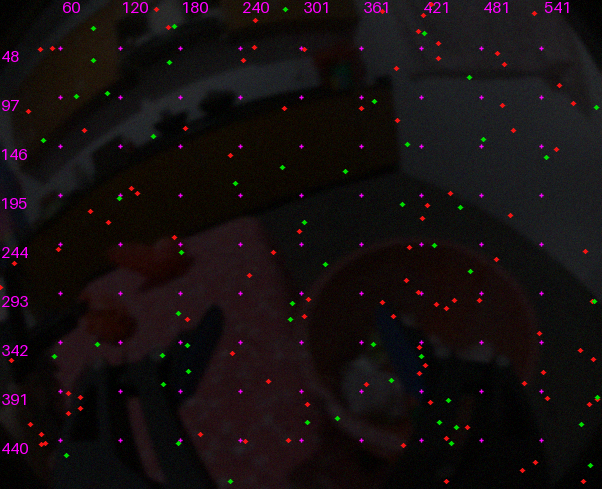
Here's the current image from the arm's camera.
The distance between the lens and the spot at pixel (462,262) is twenty-seven centimetres.
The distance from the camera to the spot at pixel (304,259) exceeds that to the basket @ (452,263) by eighty-nine centimetres.
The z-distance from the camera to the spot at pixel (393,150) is one hundred seventy-five centimetres.
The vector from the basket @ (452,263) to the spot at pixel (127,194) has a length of one hundred eighty-seven centimetres.
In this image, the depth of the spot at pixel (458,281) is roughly twenty-nine centimetres.
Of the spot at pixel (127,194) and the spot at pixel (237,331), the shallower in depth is the spot at pixel (237,331).
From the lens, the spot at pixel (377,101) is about one hundred fifty centimetres away.
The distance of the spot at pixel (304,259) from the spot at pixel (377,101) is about one hundred thirty-seven centimetres.
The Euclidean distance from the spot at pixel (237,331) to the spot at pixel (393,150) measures one hundred ninety-five centimetres.
